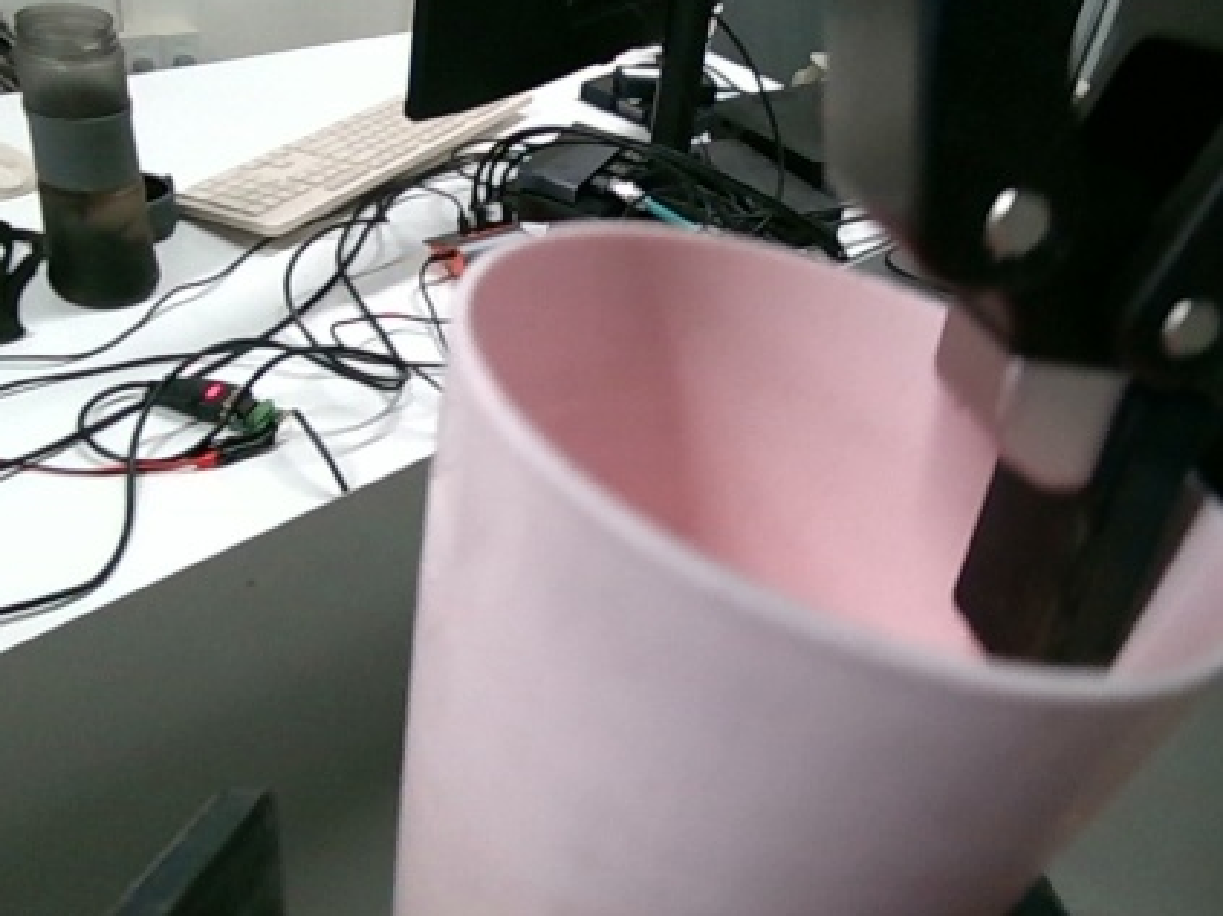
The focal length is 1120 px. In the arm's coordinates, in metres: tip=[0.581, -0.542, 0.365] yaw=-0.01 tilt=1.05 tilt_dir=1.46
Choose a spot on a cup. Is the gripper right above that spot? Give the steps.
Cup: at (704, 746)
Going straight down, the gripper lands: below the picture
Gap right in the picture: about 0.000 m
Gap up in the picture: about -0.037 m, after correcting for the viewing angle (in raw pixels, the point is above the landing spot)
Picture right, in the arm's axes = (cos(yaw), sin(yaw)) = (cos(-0.01), sin(-0.01)) = (1.000, -0.010)
Picture up, in the arm's axes = (-sin(yaw), cos(yaw)) = (0.010, 1.000)
Move = gap right * picture right + gap up * picture up = 0.000 * (1.000, -0.010) + (-0.037) * (0.010, 1.000) = (0.000, -0.037) m
New position = tip + move = (0.581, -0.542) + (0.000, -0.037) = (0.581, -0.579) m
Length of the move = sqrt(0.000^2 + (-0.037)^2) = 0.037 m
Lined up (within 0.02 m)? 0.037 >= 0.02, so no
